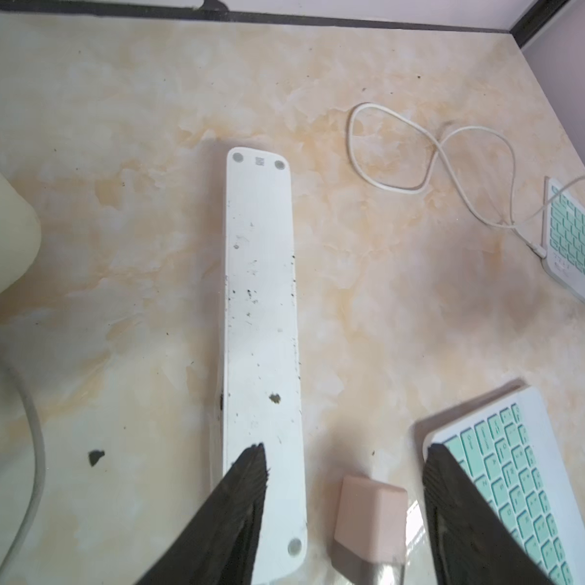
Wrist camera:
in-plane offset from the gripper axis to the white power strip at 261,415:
Left by 1.7 in, then down by 2.0 in.
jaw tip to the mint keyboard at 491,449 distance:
8.8 in.
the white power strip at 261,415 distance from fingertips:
3.6 in.
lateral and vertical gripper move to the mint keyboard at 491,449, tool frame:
Right by 4.8 in, then down by 5.8 in.
